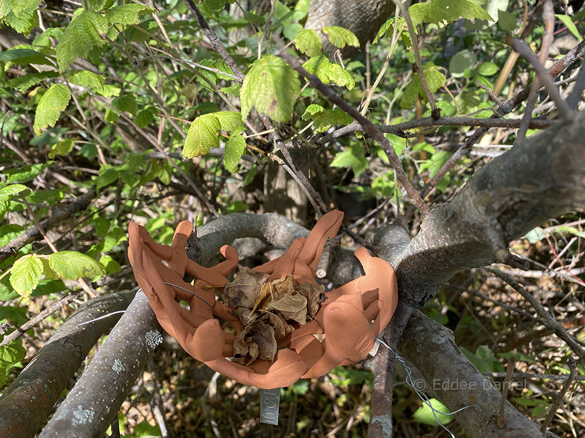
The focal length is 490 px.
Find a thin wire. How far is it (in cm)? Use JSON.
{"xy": [190, 292], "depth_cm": 49.7}
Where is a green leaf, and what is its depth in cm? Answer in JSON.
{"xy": [270, 89], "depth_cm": 42.6}
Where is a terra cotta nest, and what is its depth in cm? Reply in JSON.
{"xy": [289, 320], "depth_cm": 50.1}
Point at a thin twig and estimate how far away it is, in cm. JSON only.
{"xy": [361, 121], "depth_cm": 41.3}
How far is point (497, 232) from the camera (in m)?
0.348
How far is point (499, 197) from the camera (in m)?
0.338
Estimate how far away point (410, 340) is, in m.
0.516
